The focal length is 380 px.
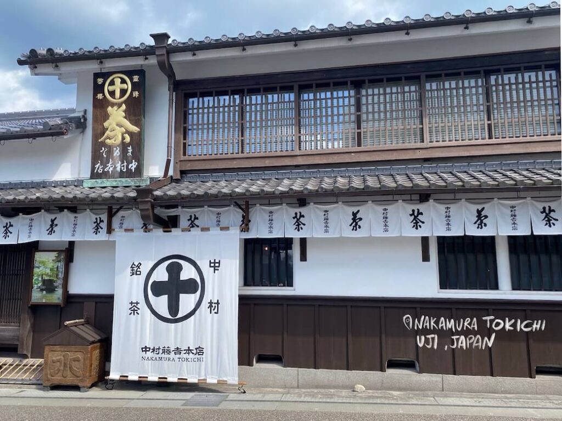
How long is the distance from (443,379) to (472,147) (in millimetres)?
4748

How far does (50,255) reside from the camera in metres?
9.01

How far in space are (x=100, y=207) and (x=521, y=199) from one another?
343 inches

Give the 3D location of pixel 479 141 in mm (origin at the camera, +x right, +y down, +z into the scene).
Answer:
(4213, -1474, 8125)

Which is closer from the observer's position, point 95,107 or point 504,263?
point 504,263

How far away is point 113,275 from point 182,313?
229 centimetres

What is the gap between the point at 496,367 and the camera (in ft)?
24.1

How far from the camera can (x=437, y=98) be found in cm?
852

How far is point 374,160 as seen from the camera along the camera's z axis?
8.40 meters

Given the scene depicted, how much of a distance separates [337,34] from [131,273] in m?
6.58

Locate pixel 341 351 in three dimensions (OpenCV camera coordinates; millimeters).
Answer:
(1222, 2874, 7781)

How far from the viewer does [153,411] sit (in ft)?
21.4

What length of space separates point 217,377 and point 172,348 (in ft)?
3.44

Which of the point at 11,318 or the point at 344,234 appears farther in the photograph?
the point at 11,318

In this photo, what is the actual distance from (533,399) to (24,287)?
36.0ft

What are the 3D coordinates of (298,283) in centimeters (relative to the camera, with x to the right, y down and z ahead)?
(37, 154, 812)

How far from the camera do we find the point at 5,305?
9.16m

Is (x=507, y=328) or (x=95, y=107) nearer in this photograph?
(x=507, y=328)

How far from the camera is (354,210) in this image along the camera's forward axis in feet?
25.2

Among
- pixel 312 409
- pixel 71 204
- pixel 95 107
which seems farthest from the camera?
pixel 95 107

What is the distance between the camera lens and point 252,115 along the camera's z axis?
914cm

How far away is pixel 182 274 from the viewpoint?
7770mm

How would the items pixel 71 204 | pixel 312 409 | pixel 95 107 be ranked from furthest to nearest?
pixel 95 107 > pixel 71 204 > pixel 312 409
